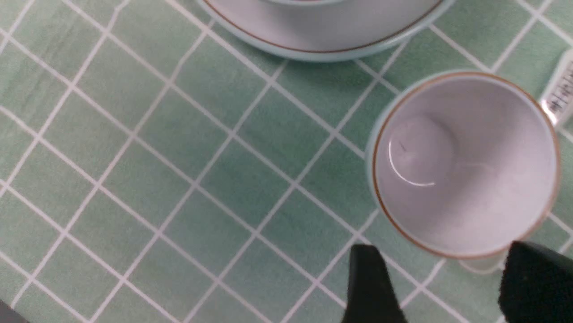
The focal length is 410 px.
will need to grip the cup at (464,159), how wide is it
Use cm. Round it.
8 centimeters.
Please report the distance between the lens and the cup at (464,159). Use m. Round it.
0.24 meters.
